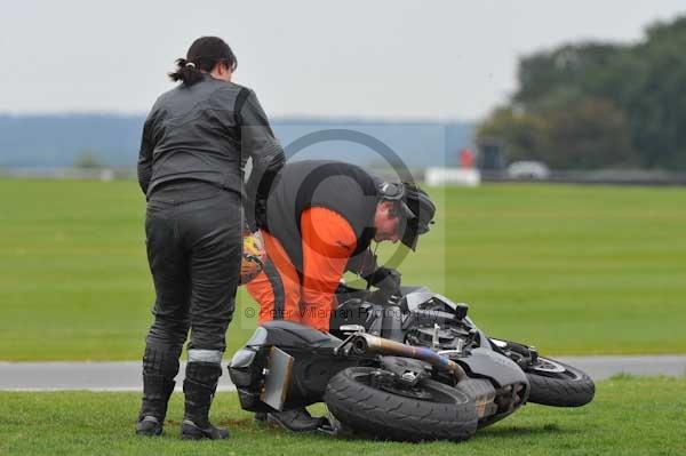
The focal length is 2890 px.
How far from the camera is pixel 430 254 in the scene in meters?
53.0

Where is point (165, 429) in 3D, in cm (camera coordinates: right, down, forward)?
(-112, 126, 1817)

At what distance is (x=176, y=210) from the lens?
1681 centimetres

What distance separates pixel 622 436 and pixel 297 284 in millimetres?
2538

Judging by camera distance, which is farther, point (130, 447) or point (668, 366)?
point (668, 366)

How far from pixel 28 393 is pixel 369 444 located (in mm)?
7491

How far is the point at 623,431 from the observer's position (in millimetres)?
18062

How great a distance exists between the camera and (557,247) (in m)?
75.7

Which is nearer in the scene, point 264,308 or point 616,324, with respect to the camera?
point 264,308

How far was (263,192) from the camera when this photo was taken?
62.1ft

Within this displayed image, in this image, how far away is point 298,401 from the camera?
1794 centimetres

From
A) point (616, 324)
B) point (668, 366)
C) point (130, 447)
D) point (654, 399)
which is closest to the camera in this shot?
point (130, 447)

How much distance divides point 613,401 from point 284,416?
168 inches

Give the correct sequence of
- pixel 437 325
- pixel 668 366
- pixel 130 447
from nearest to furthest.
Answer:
pixel 130 447, pixel 437 325, pixel 668 366

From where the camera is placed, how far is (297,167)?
61.1 feet

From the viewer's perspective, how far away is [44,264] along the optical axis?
6322 cm

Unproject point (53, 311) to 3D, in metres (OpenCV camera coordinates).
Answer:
(-4.44, 1.28, 44.34)

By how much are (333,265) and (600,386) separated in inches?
298

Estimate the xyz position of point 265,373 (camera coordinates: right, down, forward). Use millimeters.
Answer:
(-479, 901, 17969)

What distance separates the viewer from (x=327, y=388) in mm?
17062

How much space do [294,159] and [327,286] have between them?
98.7 inches

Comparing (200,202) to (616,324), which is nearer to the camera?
(200,202)

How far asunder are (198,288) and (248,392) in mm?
1335
